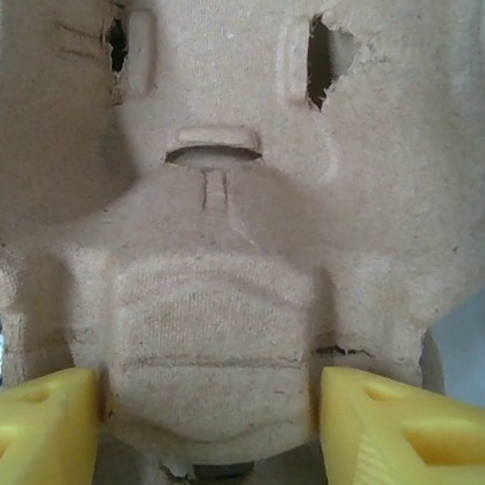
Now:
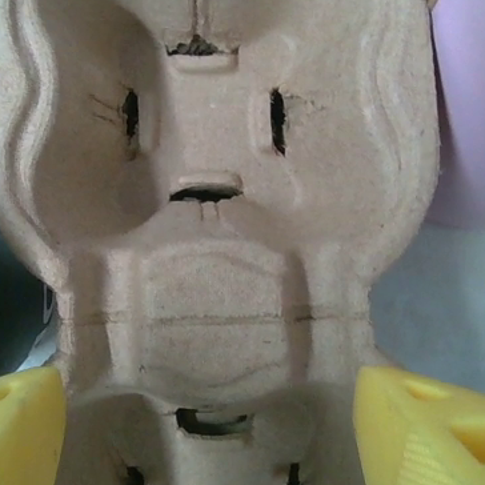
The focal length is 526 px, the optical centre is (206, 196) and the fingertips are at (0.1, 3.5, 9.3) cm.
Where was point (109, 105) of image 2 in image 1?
[87, 33]
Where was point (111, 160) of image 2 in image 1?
[89, 108]
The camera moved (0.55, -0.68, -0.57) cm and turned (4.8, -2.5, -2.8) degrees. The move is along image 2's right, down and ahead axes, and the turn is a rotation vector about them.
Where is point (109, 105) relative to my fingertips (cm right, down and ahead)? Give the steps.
Same point in image 1: (87, 33)
Lens distortion: small
Corrected for the turn = (87, 33) rotated by (-4.8, 2.5, 2.8) degrees = (120, 76)
Parallax in y = 76 − 105 = -29 px
Pixels from centre = 76 − 196 = -120 px
Depth = (focal length × move down − pixels from centre × move ahead) / parallax = (526 × (-0.68) − (-120) × (-0.57)) / (-29) = (-357.68 − 68.4) / (-29) = -426.08 / (-29) = 14.7 cm
Right of the camera = (x − centre x) × depth / focal length = (109 − 206) × 14.7 / 526 = -2.7 cm
Down from the camera = (y − centre y) × depth / focal length = (105 − 196) × 14.7 / 526 = -2.5 cm
Offset = (right, down, depth) − fingertips = (-2.7, -2.5, 14.7) − (0.1, 3.5, 9.3) = (-2.8, -6.0, 5.4) cm
Between the fingers? no
